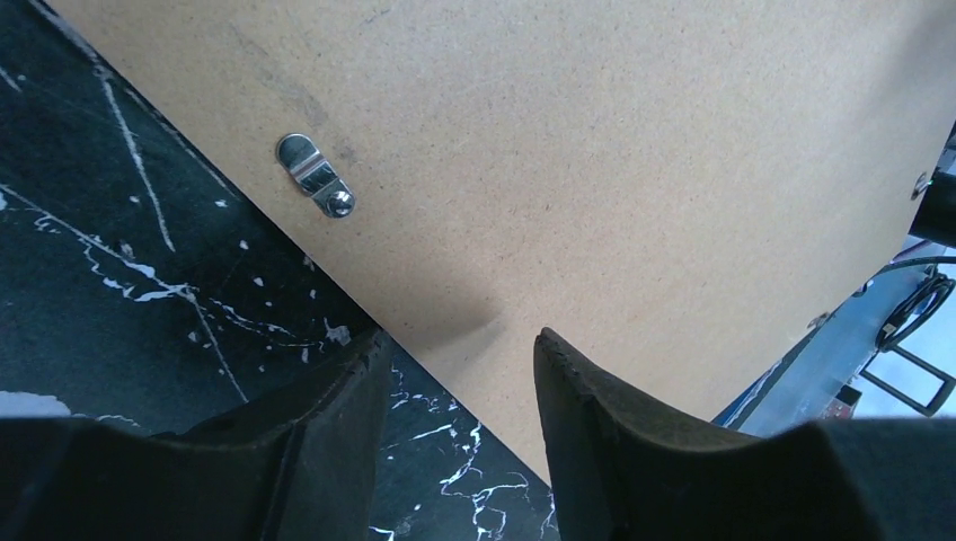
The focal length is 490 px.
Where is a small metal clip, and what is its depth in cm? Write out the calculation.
Position in the image: (300, 157)
Opposite edges: (283, 137), (347, 214)
Size in the image = √((347 − 283)² + (214 − 137)²) = 100 px
Actual size ≈ 2.4 cm
Distance = focal length × actual size / size in the image = 490 × 2.4 / 100 = 11.8 cm
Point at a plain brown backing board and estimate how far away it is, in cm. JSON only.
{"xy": [628, 168], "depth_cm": 16.6}
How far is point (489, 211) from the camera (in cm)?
14.3
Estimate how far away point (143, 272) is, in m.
0.103
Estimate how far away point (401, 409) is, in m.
0.170
